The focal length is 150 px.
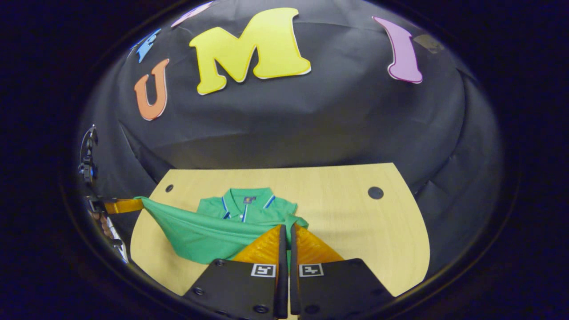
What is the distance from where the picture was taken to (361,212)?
1.063ft

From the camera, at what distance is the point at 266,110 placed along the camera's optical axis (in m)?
0.37

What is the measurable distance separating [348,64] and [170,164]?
895 millimetres

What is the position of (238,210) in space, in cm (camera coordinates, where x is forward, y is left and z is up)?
(37.9, 13.6, -15.2)

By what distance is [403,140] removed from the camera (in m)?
0.37

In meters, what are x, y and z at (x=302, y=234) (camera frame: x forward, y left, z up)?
(0.117, -0.015, -0.074)

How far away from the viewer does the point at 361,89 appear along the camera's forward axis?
0.29m

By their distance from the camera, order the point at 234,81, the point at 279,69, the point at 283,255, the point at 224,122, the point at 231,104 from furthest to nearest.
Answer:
the point at 224,122 → the point at 231,104 → the point at 234,81 → the point at 279,69 → the point at 283,255

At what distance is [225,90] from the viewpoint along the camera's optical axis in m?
0.33

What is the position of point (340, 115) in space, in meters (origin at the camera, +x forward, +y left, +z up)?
(0.355, -0.154, 0.153)

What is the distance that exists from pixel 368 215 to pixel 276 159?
362mm

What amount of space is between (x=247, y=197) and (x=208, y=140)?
270 mm

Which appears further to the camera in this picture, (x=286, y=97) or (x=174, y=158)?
(x=174, y=158)

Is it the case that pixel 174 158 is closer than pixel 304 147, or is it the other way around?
pixel 304 147

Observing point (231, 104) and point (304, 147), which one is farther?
point (304, 147)

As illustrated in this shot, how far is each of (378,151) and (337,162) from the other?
0.16 metres

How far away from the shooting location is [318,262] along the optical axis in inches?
2.82

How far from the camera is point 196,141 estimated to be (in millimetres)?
462

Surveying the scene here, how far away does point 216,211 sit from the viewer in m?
0.38

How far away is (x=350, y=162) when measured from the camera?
1.588 feet

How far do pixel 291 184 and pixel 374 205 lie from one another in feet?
0.89

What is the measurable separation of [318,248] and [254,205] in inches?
12.70

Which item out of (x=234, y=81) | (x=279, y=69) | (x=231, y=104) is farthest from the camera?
(x=231, y=104)
